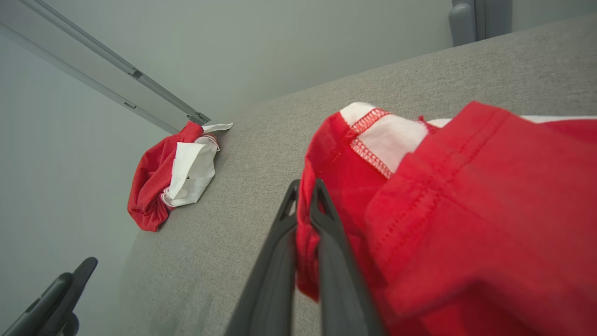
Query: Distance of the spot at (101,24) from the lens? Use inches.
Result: 23.7in
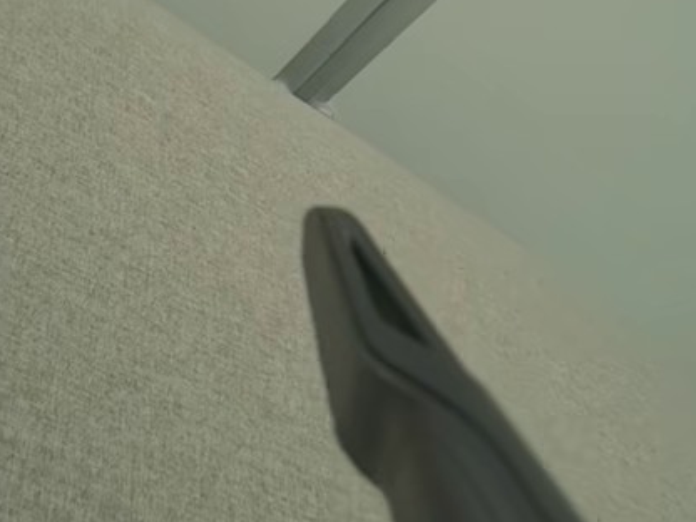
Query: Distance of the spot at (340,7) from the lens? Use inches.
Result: 27.0in
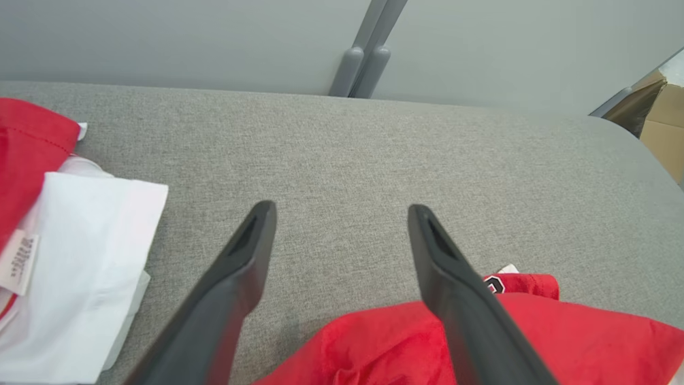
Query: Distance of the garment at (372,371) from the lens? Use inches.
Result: 6.2in
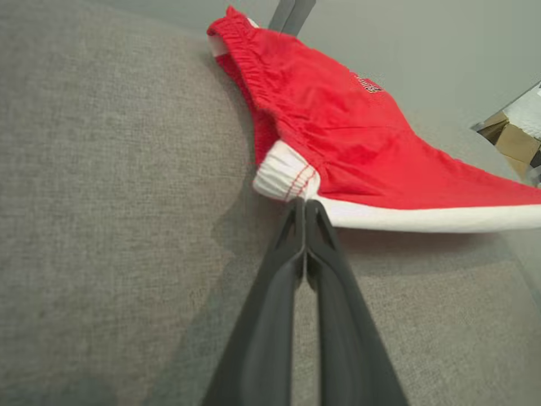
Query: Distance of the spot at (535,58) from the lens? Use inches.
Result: 25.3in
